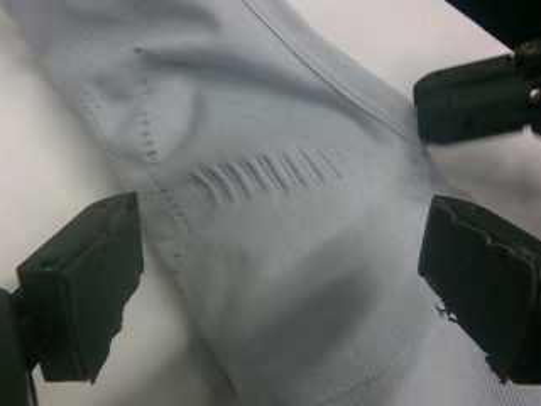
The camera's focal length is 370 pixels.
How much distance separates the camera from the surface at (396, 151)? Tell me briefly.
I'd say 165 millimeters.
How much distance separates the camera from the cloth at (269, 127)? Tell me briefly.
I'd say 136 millimeters.
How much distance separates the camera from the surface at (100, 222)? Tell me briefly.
I'd say 77 millimeters.
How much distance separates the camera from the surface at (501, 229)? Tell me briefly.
I'd say 79 millimeters.
